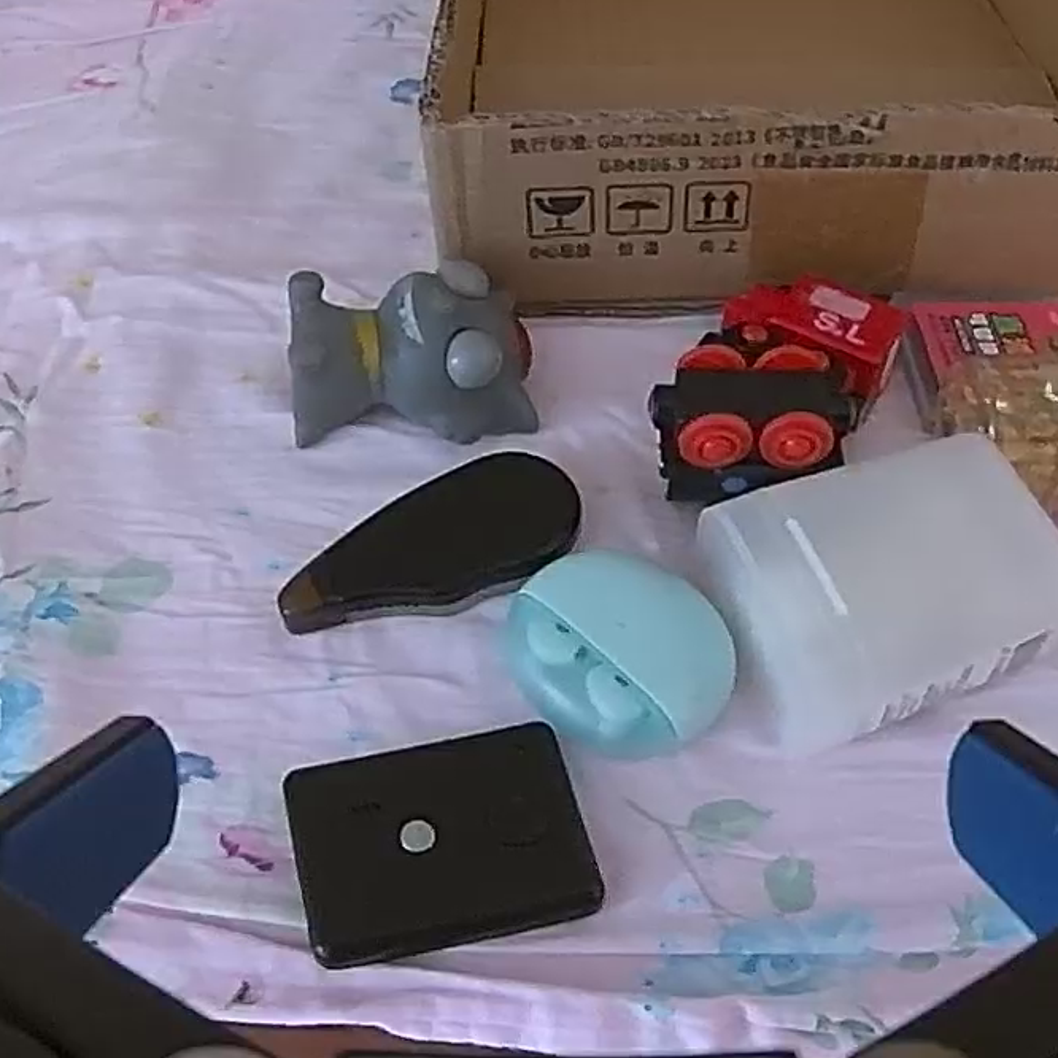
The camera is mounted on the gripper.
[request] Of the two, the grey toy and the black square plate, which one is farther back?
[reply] the grey toy
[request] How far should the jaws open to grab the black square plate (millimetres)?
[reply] 67 millimeters
